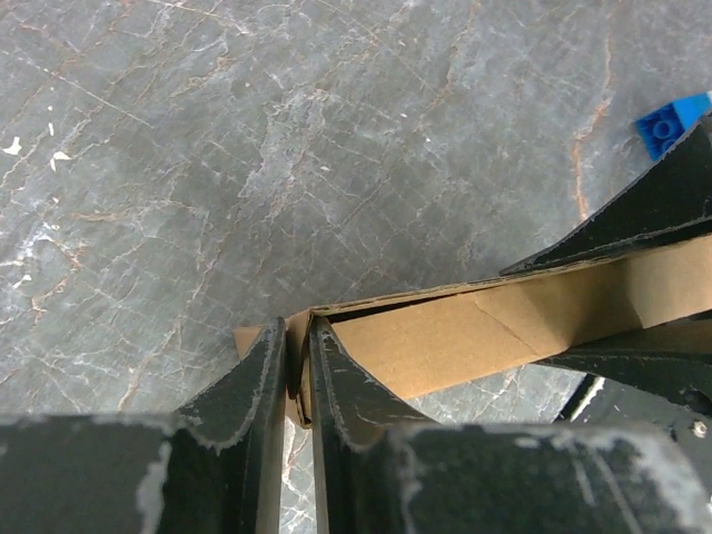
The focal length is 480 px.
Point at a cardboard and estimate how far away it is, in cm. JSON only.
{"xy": [432, 338], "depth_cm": 15.9}
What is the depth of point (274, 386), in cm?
9.4
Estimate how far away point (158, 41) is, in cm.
30.2
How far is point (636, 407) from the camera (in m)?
0.330
